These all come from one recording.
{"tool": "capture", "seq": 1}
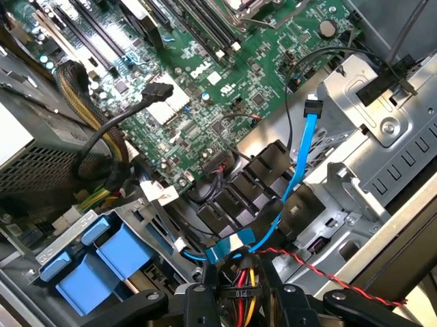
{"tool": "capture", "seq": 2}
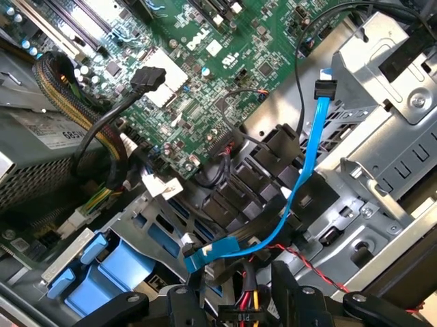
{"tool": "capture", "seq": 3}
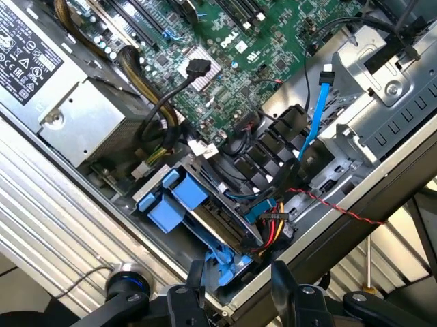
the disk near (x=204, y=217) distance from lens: 10.0 inches
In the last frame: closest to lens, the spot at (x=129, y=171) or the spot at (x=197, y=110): the spot at (x=129, y=171)
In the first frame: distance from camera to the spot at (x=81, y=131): 10.4 inches
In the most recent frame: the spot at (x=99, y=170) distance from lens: 10.0 inches
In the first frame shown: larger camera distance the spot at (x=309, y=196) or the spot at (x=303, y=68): the spot at (x=303, y=68)
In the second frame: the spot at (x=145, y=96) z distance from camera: 11.1 inches
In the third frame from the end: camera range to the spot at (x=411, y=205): 6.7 inches
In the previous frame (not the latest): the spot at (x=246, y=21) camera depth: 10.8 inches
